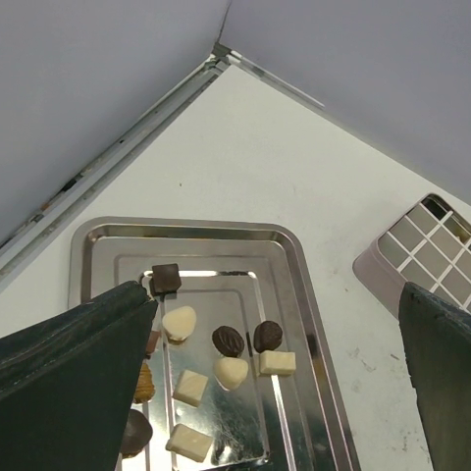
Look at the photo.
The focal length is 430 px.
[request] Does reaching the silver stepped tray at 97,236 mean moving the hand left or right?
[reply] Left!
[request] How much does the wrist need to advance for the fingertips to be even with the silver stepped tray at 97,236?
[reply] 20.5 cm forward.
